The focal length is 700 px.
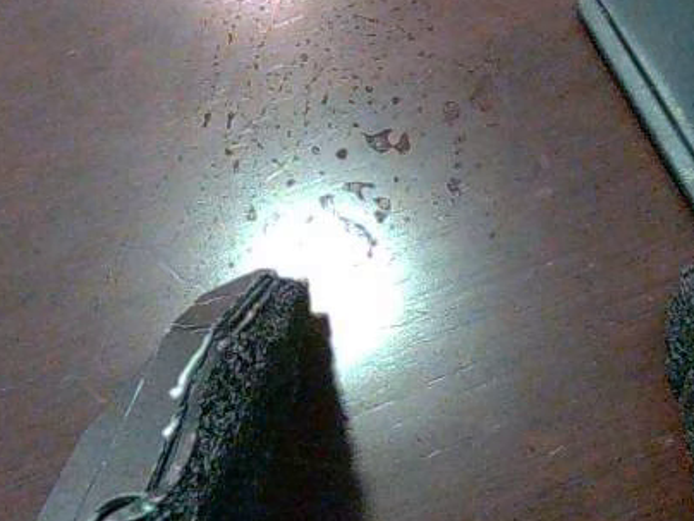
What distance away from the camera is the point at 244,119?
140mm

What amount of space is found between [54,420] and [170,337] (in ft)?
0.15

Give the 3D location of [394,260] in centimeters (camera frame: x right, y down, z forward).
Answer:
(0.8, 0.0, 12.2)

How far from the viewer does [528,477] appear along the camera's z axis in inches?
4.04

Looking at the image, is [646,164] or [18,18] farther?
[18,18]

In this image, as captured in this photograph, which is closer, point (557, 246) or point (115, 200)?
point (557, 246)

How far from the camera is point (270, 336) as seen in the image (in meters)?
0.09

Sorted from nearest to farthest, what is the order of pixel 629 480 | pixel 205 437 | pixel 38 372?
pixel 205 437, pixel 629 480, pixel 38 372

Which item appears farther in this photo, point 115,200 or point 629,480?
point 115,200

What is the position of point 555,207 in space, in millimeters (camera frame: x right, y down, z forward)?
(36, -9, 119)

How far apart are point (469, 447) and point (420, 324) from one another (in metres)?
0.02

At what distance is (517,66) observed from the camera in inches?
5.19

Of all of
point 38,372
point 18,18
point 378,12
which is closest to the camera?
point 38,372

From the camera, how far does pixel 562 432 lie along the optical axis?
0.10 meters

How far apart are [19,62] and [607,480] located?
14.5 cm

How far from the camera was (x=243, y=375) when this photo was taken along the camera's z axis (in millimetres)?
86

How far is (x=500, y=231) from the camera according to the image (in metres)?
0.12

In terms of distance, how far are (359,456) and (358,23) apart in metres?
0.09

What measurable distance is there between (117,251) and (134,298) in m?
0.01

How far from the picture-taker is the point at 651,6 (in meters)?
0.13

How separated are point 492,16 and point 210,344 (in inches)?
3.61

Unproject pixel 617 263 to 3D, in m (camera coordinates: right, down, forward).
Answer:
(0.045, 0.001, 0.113)

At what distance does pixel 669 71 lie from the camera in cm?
12.0
